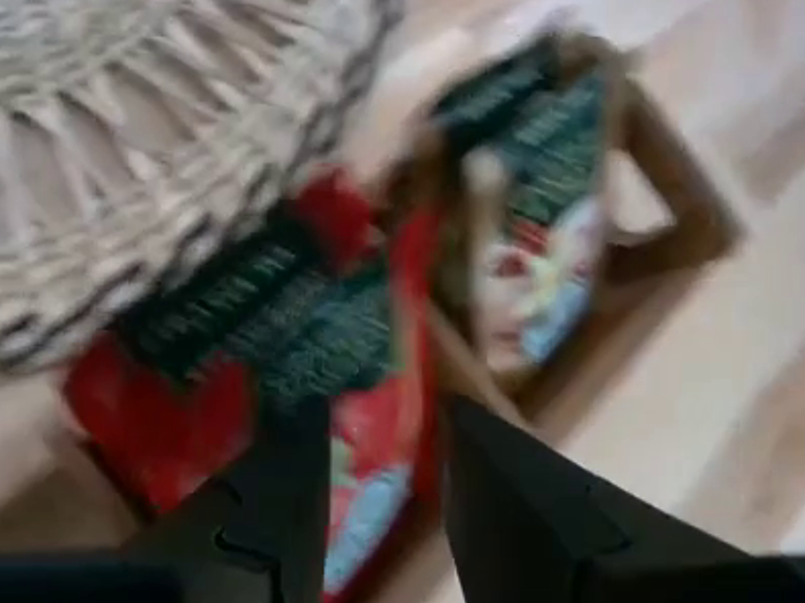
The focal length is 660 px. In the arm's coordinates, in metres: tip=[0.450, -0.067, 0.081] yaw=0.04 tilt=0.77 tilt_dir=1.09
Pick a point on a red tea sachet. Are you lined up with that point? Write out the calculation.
Red tea sachet: at (284, 357)
Going straight down, the gripper lands at: (340, 437)
Error right in the image ≈ -0.013 m
Error up in the image ≈ 0.014 m
Image right, in the arm's axes = (cos(yaw), sin(yaw)) = (cos(0.04), sin(0.04)) = (0.999, 0.040)
Image up, in the arm's axes = (-sin(yaw), cos(yaw)) = (-0.040, 0.999)
Move = error right × image right + error up × image up = -0.013 × (0.999, 0.040) + 0.014 × (-0.040, 0.999) = (-0.014, 0.013) m
Target = tip + move = (0.450, -0.067) + (-0.014, 0.013) = (0.436, -0.054) m
Length of the move = √((-0.014)² + 0.013²) = 0.019 m
Lined up (within 0.02 m)? 0.019 < 0.02, so yes
